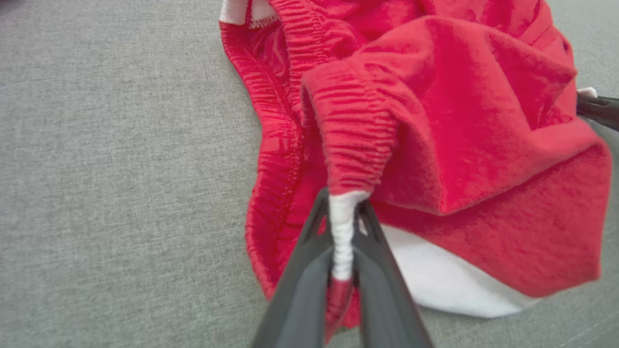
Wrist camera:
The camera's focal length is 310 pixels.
camera-nearest of the point at (x=326, y=240) and the point at (x=91, y=144)	point at (x=326, y=240)
camera-to-point at (x=579, y=158) distance (centimeters)	10
the point at (x=579, y=158)–the point at (x=553, y=100) distance (centimeters)	3
nearer the camera, the point at (x=525, y=4) or the point at (x=565, y=75)	point at (x=565, y=75)
the point at (x=525, y=4) / the point at (x=568, y=314) distance (centimeters)	16
camera depth of the point at (x=568, y=314) (centimeters)	13
range to the point at (x=553, y=100) (centimeters)	12
range the point at (x=565, y=75) to the point at (x=326, y=240) (centimeters)	12
